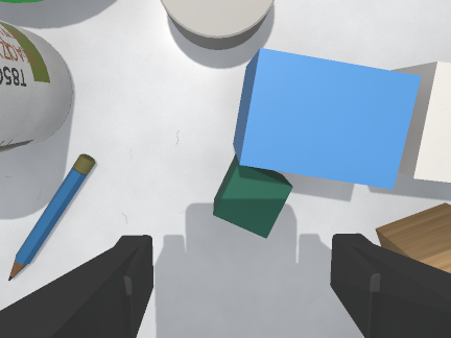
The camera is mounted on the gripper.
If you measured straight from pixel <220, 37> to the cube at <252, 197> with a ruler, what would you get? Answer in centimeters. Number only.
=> 8.0
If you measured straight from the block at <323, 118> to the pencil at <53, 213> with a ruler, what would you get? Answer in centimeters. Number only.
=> 16.1
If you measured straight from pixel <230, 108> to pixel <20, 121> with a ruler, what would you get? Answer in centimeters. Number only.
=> 10.7
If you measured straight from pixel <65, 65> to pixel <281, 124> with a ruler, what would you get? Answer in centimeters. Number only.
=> 13.0
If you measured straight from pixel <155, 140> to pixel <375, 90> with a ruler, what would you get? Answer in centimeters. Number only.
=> 12.2
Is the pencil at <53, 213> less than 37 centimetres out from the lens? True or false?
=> True
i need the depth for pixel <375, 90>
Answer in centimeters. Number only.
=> 13.2
